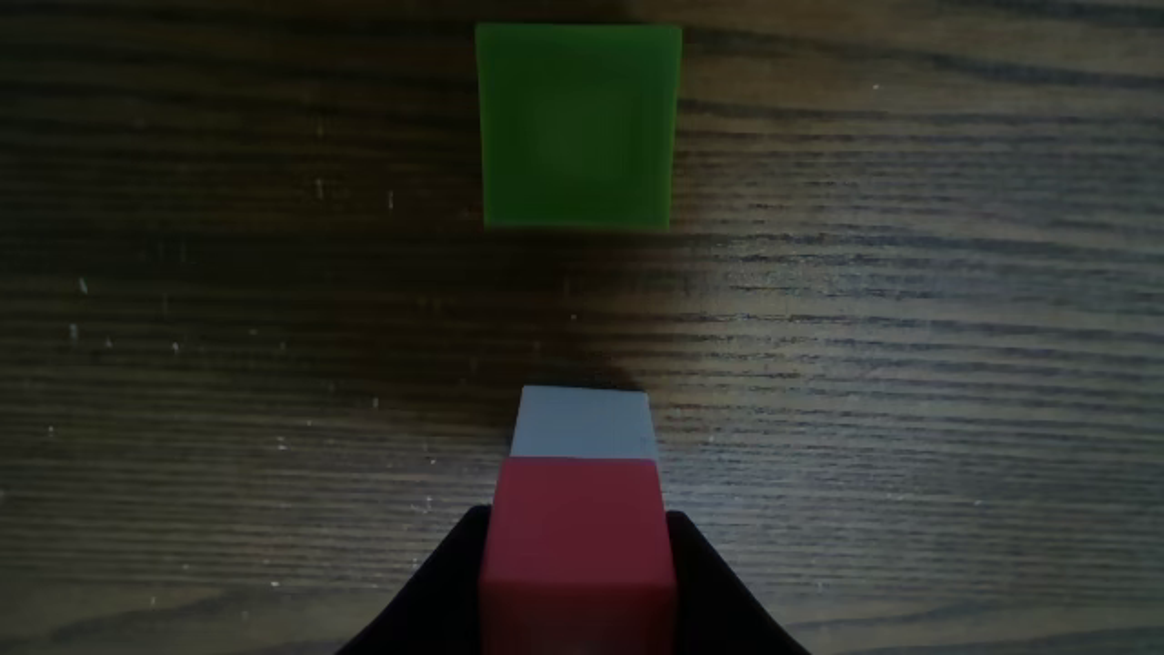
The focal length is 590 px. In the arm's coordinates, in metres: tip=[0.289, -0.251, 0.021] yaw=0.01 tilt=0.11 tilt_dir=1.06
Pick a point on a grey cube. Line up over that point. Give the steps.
Grey cube: at (582, 423)
Spot straight below the gripper: (571, 442)
Offset right in the image ≈ 0.002 m
Offset up in the image ≈ 0.013 m
Image right, in the arm's axes = (cos(yaw), sin(yaw)) = (cos(0.01), sin(0.01)) = (1.000, 0.010)
Image up, in the arm's axes = (-sin(yaw), cos(yaw)) = (-0.010, 1.000)
Move = offset right × image right + offset up × image up = 0.002 × (1.000, 0.010) + 0.013 × (-0.010, 1.000) = (0.002, 0.013) m
Goal = tip + move = (0.289, -0.251) + (0.002, 0.013) = (0.291, -0.238) m
Length of the move = √(0.002² + 0.013²) = 0.013 m
Already lined up (within 0.02 m)? 0.013 < 0.02, so yes
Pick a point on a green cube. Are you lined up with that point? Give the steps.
Green cube: at (579, 124)
Spot straight below the gripper: (571, 442)
Offset right in the image ≈ 0.002 m
Offset up in the image ≈ 0.065 m
Image right, in the arm's axes = (cos(yaw), sin(yaw)) = (cos(0.01), sin(0.01)) = (1.000, 0.010)
Image up, in the arm's axes = (-sin(yaw), cos(yaw)) = (-0.010, 1.000)
Move = offset right × image right + offset up × image up = 0.002 × (1.000, 0.010) + 0.065 × (-0.010, 1.000) = (0.001, 0.065) m
Goal = tip + move = (0.289, -0.251) + (0.001, 0.065) = (0.290, -0.186) m
Length of the move = √(0.001² + 0.065²) = 0.065 m
Lined up (within 0.02 m)? 0.065 ≥ 0.02, so no
